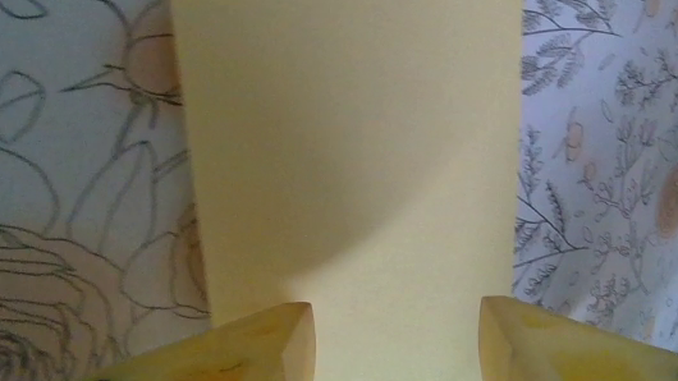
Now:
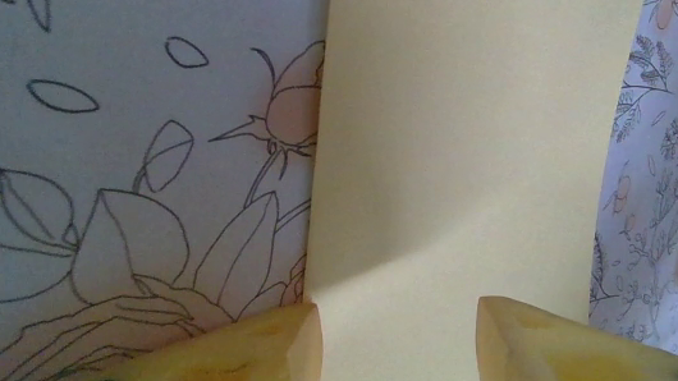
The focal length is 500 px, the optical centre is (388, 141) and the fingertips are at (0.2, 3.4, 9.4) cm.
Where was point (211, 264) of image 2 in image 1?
[85, 214]
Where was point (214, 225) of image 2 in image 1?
[81, 176]
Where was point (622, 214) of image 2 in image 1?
[578, 162]
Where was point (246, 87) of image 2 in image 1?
[95, 37]
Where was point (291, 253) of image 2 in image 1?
[175, 203]
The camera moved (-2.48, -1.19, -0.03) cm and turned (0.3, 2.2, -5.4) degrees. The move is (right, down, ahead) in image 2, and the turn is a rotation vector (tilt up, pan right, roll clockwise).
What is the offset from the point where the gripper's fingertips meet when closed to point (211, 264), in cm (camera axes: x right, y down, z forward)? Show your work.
Same point in image 1: (85, 214)
Lens distortion: small
Without the rotation = (85, 214) rotated by (-0.3, -2.2, 5.4) degrees = (52, 188)
Disparity in x = 52 - 211 = -159 px
Pixels from centre = 52 - 388 = -336 px
Depth = (focal length · move right - pixels from centre · move ahead) / disparity = (500 · (-2.48) - (-336) · (-0.03)) / (-159) = (-1240 - 10.08) / (-159) = -1250.08 / (-159) = 7.9 cm
Right of the camera = (x - centre x) · depth / focal length = (211 - 388) · 7.9 / 500 = -2.8 cm
Down from the camera = (y - centre y) · depth / focal length = (264 - 141) · 7.9 / 500 = 1.9 cm
Offset = (right, down, depth) - fingertips = (-2.8, 1.9, 7.9) - (0.2, 3.4, 9.4) = (-3.0, -1.5, -1.5) cm
Would the fingertips close on that exact spot? no
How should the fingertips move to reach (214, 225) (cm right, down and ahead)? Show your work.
Same point in image 1: (81, 176)
Lens distortion: small
Without the rotation = (81, 176) rotated by (-0.3, -2.2, 5.4) degrees = (52, 149)
Disparity in x = 52 - 214 = -162 px
Pixels from centre = 52 - 388 = -336 px
Depth = (focal length · move right - pixels from centre · move ahead) / disparity = (500 · (-2.48) - (-336) · (-0.03)) / (-162) = (-1240 - 10.08) / (-162) = -1250.08 / (-162) = 7.7 cm
Right of the camera = (x - centre x) · depth / focal length = (214 - 388) · 7.7 / 500 = -2.7 cm
Down from the camera = (y - centre y) · depth / focal length = (225 - 141) · 7.7 / 500 = 1.3 cm
Offset = (right, down, depth) - fingertips = (-2.7, 1.3, 7.7) - (0.2, 3.4, 9.4) = (-2.9, -2.1, -1.7) cm
Would the fingertips close on that exact spot? no
